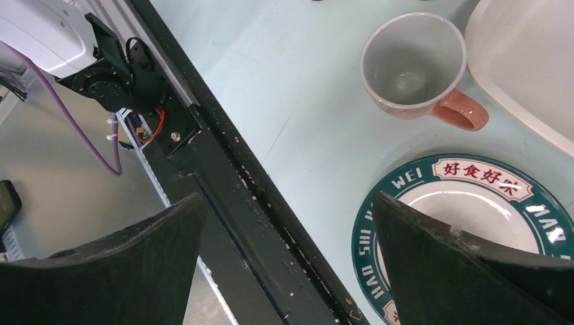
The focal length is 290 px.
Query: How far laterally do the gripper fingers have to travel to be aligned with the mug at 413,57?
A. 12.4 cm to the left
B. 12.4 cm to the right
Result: B
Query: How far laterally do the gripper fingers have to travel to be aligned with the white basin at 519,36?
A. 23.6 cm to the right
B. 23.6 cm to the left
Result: A
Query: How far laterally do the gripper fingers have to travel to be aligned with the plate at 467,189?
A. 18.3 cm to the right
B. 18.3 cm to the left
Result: A
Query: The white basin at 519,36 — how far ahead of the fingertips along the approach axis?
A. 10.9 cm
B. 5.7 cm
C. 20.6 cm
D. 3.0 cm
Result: C
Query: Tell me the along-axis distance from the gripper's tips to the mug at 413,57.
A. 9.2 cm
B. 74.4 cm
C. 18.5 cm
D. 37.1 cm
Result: C
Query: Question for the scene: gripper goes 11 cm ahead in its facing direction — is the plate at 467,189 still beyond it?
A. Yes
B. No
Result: B
